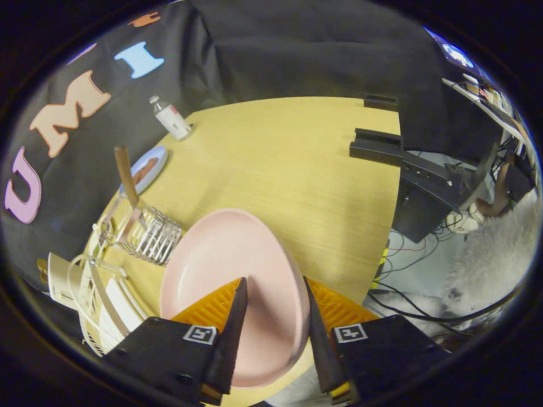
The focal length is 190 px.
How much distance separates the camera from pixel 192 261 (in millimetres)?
208

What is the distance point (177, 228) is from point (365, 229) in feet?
0.779

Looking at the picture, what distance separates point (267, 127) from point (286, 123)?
0.136 ft

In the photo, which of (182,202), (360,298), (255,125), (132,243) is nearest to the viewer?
(360,298)

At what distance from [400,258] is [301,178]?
93.8 centimetres

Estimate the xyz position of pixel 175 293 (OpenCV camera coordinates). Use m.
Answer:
(-0.125, 0.130, 0.188)

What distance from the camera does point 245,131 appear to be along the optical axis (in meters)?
0.379

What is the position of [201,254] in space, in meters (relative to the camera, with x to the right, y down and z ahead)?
(-0.086, 0.070, 0.206)

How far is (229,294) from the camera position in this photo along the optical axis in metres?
0.114

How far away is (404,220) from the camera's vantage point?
0.738 metres

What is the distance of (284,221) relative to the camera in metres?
0.218

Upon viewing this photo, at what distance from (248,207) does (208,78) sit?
0.988m

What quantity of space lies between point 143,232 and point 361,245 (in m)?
0.255

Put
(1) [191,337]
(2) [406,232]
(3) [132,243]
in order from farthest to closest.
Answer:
(2) [406,232], (3) [132,243], (1) [191,337]

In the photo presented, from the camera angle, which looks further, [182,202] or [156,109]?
[156,109]

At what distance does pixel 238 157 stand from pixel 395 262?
98.0 cm

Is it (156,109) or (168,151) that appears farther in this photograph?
(168,151)

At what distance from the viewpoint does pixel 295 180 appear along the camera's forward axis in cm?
24.7

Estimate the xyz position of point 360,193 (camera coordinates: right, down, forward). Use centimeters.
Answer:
(10.4, -1.5, 19.9)

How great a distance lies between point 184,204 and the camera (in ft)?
1.015

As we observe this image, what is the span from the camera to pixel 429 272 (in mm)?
662

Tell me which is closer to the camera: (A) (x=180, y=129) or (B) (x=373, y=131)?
(B) (x=373, y=131)

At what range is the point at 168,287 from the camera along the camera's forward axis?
0.187 m
